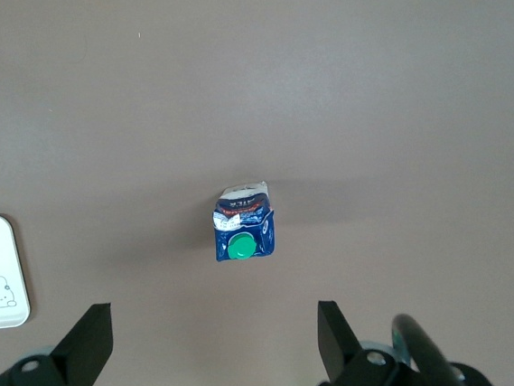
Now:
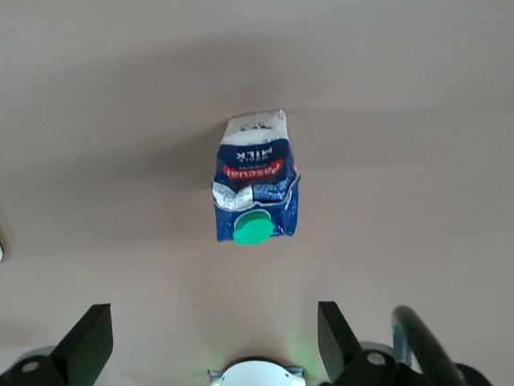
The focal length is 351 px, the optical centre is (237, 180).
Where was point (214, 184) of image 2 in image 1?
[214, 214]
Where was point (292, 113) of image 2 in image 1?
[271, 183]
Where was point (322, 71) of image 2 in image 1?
[291, 153]
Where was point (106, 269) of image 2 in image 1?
[118, 326]
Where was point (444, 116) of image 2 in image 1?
[383, 181]
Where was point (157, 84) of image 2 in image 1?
[172, 165]
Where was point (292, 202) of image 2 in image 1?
[269, 230]
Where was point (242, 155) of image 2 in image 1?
[234, 203]
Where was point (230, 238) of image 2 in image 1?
[226, 255]
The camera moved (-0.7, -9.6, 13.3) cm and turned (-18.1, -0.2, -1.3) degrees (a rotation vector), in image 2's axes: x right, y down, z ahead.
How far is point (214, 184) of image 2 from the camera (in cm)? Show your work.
Match in image 1: (214, 214)
Lens distortion: small
Corrected for the turn = (214, 214) rotated by (18.1, 0.2, 1.3) degrees = (215, 101)
Disparity in y = 101 − 184 = -83 px
Pixels from centre = 101 − 180 = -79 px
Depth = (focal length × move down − pixels from centre × move ahead) ÷ disparity = (351 × (-9.6) − (-79) × 13.3) ÷ (-83) = (-3369.6 − (-1050.7)) ÷ (-83) = -2318.9 ÷ (-83) = 27.9 cm
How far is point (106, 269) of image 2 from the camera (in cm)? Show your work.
Match in image 1: (118, 326)
Lens distortion: small
Corrected for the turn = (118, 326) rotated by (18.1, 0.2, 1.3) degrees = (126, 205)
Disparity in y = 205 − 269 = -64 px
Pixels from centre = 205 − 180 = 25 px
Depth = (focal length × move down − pixels from centre × move ahead) ÷ disparity = (351 × (-9.6) − 25 × 13.3) ÷ (-64) = (-3369.6 − 332.5) ÷ (-64) = -3702.1 ÷ (-64) = 57.8 cm
